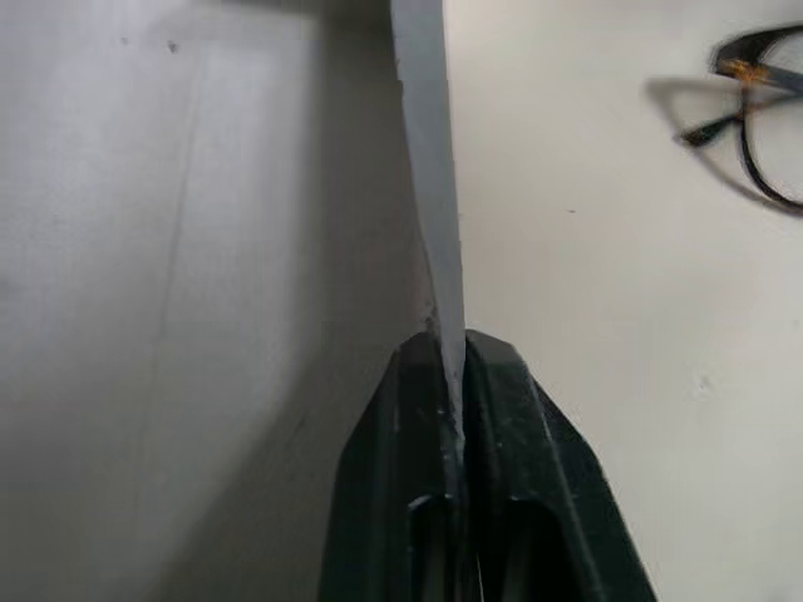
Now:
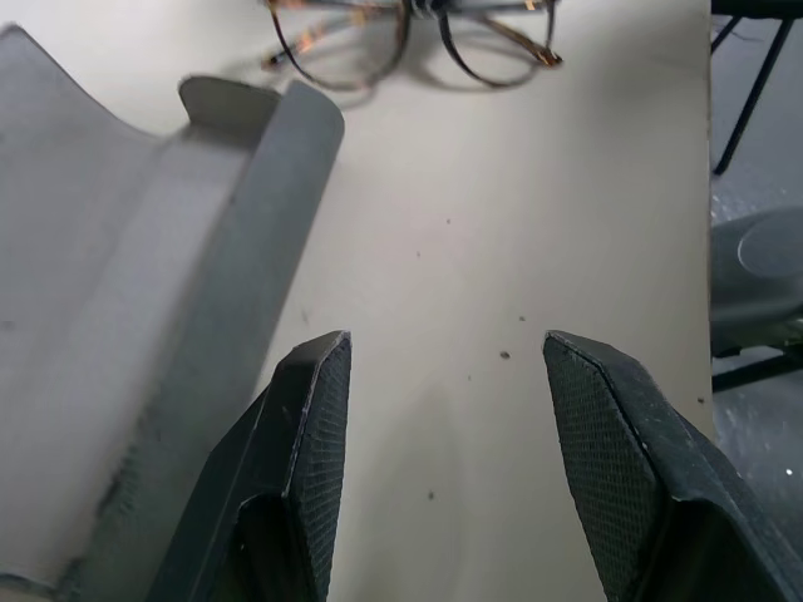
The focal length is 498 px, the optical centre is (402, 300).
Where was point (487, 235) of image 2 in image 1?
out of view
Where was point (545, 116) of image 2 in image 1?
out of view
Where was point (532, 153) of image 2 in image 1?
out of view
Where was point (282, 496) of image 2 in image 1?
on the gripper
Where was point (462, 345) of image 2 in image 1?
out of view
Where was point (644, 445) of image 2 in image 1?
on the gripper
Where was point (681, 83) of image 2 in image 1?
out of view
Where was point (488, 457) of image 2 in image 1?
out of view
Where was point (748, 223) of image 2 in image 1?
out of view
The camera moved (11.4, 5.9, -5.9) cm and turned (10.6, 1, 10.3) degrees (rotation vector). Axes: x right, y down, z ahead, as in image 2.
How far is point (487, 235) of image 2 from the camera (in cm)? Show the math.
Same point in image 1: out of view, so can't triangulate
Depth ~ 16.5 cm
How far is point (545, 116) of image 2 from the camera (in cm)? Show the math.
Same point in image 1: out of view, so can't triangulate
Depth ~ 19.5 cm
